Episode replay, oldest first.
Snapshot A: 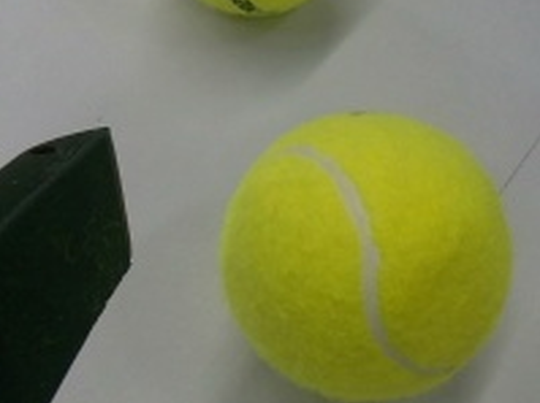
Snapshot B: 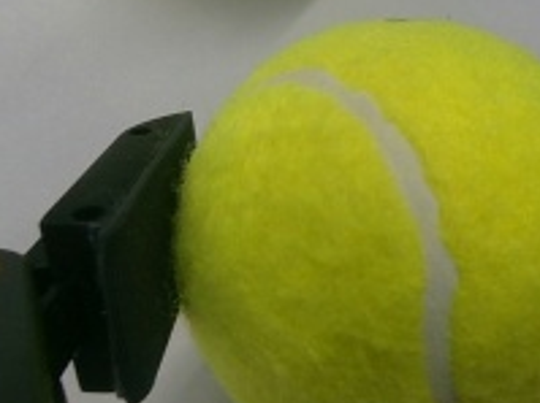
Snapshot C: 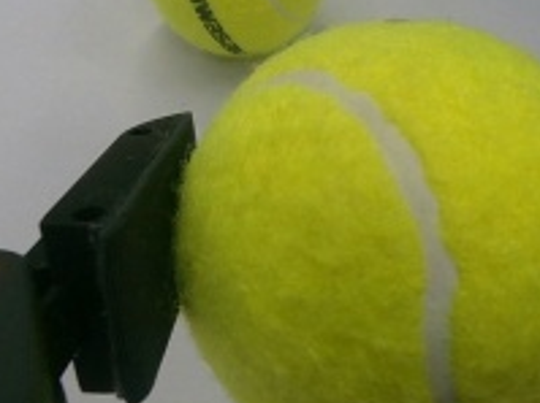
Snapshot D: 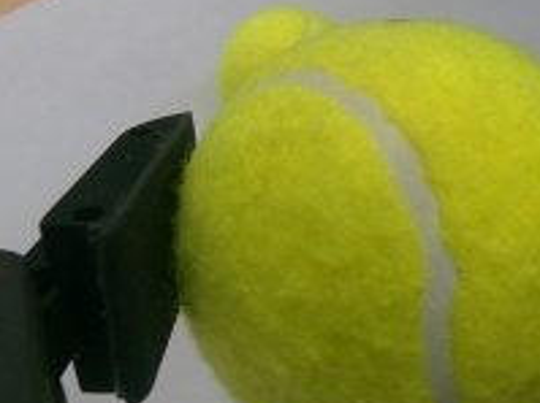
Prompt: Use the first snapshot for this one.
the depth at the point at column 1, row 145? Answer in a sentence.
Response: The camera is separated from the point at column 1, row 145 by 7.7 inches.

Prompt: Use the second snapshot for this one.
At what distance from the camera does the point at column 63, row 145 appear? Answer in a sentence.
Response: The point at column 63, row 145 is at a depth of 6.1 inches.

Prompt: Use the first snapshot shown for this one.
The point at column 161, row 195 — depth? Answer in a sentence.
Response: The point at column 161, row 195 is at a depth of 7.3 inches.

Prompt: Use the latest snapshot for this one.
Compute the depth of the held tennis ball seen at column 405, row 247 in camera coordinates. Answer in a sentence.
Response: The picture puts the held tennis ball seen at column 405, row 247 at a depth of 2.7 inches.

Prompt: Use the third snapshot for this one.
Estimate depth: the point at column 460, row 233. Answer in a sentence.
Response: The point at column 460, row 233 lies at roughly 2.7 inches from the camera.

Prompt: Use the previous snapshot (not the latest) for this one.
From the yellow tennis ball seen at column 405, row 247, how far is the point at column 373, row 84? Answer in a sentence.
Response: Going straight from the yellow tennis ball seen at column 405, row 247 to the point at column 373, row 84 covers 0.8 inches.

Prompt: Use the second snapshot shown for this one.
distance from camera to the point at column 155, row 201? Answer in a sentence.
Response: The camera sees the point at column 155, row 201 at a depth of 3.6 inches.

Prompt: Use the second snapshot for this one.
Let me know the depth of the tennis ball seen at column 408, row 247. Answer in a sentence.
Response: Along the camera's viewing axis, the tennis ball seen at column 408, row 247 is 2.7 inches out.

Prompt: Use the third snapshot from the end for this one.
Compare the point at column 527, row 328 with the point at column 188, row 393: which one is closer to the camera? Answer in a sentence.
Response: Of the point at column 188, row 393 and the point at column 527, row 328, the one nearer the lens is the point at column 527, row 328.

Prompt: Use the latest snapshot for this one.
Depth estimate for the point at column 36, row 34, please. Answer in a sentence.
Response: The distance from the camera to the point at column 36, row 34 is 13.9 inches.

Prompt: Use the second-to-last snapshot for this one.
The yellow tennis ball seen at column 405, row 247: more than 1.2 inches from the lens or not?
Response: yep

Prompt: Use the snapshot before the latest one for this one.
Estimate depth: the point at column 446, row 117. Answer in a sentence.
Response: Looking through the camera, the point at column 446, row 117 is about 2.8 inches away.

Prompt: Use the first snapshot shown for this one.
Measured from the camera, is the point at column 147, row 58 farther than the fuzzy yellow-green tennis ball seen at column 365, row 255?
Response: yep

